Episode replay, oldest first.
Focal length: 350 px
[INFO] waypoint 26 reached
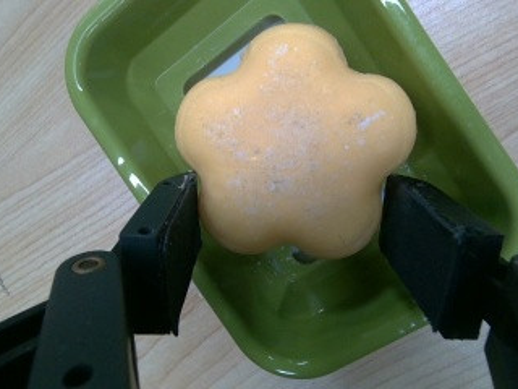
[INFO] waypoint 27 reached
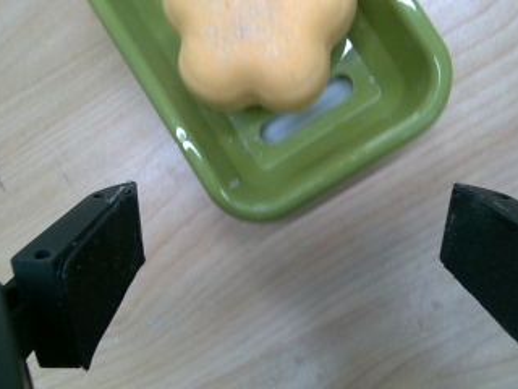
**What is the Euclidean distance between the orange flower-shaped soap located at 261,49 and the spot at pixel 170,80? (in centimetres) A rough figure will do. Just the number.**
4

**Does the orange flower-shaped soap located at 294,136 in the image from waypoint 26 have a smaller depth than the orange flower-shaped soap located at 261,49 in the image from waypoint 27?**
yes

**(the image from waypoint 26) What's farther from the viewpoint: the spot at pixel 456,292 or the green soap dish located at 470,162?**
green soap dish located at 470,162

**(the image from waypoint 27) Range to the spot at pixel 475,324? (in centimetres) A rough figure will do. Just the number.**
15

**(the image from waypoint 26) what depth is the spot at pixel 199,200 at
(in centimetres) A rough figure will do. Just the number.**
9

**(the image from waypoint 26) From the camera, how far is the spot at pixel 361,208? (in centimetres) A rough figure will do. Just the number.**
8

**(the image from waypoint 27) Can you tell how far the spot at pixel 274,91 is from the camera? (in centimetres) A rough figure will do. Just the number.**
11

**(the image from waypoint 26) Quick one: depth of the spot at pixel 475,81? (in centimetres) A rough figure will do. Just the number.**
12

